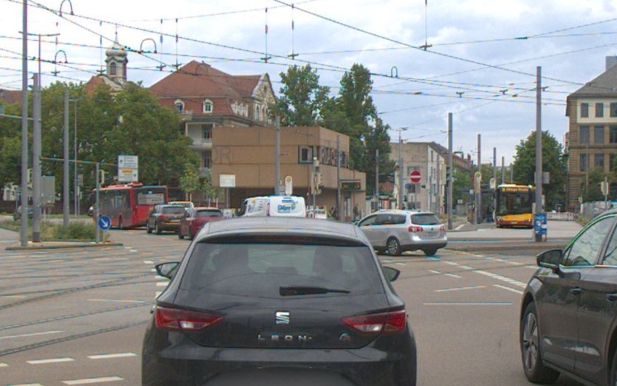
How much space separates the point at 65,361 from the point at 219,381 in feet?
18.9

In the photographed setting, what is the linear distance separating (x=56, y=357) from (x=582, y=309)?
5905 millimetres

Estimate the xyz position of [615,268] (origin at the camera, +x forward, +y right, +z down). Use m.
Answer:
(8.37, 2.34, 0.55)

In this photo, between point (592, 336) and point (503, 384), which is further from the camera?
point (503, 384)

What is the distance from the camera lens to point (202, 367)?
6.34 meters

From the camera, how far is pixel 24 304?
1854cm

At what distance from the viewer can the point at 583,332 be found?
872 cm

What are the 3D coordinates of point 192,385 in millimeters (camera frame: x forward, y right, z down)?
(6269, -645, 1026)

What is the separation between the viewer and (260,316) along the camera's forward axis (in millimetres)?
6329

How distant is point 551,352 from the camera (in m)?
9.52

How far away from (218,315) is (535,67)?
154 ft

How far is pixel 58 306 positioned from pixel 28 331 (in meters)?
3.34

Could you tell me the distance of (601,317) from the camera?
322 inches

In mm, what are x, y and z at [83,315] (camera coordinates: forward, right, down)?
(16680, -3319, 1730)

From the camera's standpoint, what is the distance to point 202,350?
20.7 ft

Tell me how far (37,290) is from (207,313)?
1614 centimetres

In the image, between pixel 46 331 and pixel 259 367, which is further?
pixel 46 331

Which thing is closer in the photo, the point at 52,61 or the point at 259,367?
the point at 259,367

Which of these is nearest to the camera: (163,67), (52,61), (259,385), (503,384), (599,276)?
(259,385)

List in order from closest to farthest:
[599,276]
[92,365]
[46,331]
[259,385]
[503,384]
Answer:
[259,385], [599,276], [503,384], [92,365], [46,331]

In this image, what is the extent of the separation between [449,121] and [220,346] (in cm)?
6602

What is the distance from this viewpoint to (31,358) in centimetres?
1182

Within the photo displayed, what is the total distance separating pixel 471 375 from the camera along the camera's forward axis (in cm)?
1052
